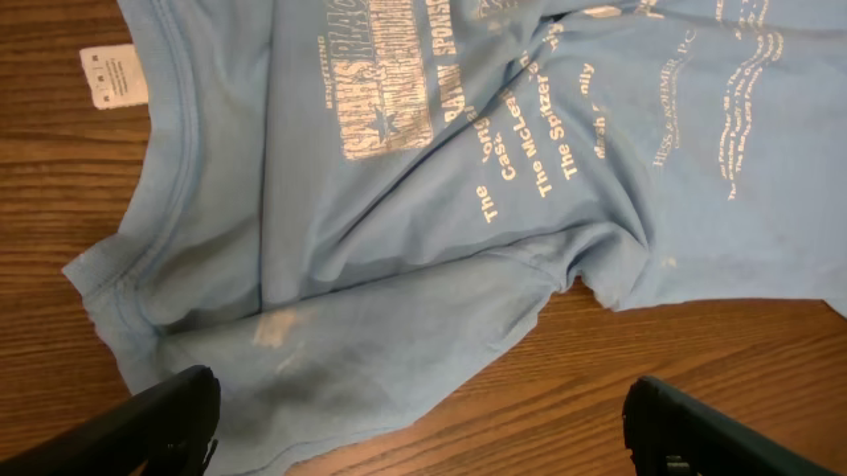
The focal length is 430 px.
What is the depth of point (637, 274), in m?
0.29
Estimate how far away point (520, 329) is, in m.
0.27
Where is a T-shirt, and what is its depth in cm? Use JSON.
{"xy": [428, 158], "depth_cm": 24.1}
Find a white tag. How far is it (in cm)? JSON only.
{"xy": [110, 61], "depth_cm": 19.3}
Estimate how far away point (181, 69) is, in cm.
20.1
